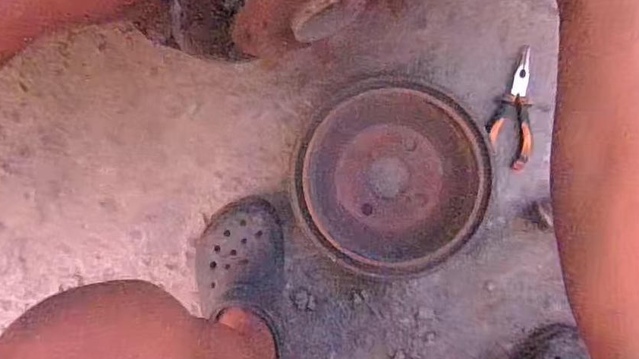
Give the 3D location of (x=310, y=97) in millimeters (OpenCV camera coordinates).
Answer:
(-13, -109, 658)

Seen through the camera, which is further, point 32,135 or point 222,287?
point 32,135

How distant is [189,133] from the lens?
0.666 meters

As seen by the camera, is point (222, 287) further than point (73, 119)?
No

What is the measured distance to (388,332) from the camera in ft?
2.149

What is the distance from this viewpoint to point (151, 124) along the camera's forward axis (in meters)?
0.675

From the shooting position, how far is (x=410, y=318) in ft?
2.138

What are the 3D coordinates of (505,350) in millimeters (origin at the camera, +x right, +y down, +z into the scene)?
(238, 219, 639)

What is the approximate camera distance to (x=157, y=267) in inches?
26.26

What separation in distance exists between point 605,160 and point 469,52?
15.86 inches

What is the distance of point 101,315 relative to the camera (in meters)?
0.228

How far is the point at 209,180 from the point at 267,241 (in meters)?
0.123

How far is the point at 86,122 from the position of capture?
679 mm

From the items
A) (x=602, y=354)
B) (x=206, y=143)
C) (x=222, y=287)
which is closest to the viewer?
(x=602, y=354)

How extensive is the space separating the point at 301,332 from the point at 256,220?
16.3 cm

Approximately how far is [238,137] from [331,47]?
0.171 metres

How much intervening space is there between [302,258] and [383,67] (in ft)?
0.893

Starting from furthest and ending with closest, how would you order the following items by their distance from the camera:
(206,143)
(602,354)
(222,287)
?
1. (206,143)
2. (222,287)
3. (602,354)

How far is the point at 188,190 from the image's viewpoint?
0.669 m

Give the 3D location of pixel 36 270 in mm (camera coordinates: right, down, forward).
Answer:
(-393, 126, 684)

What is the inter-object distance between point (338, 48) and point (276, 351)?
397 millimetres

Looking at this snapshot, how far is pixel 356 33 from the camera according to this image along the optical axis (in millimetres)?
651
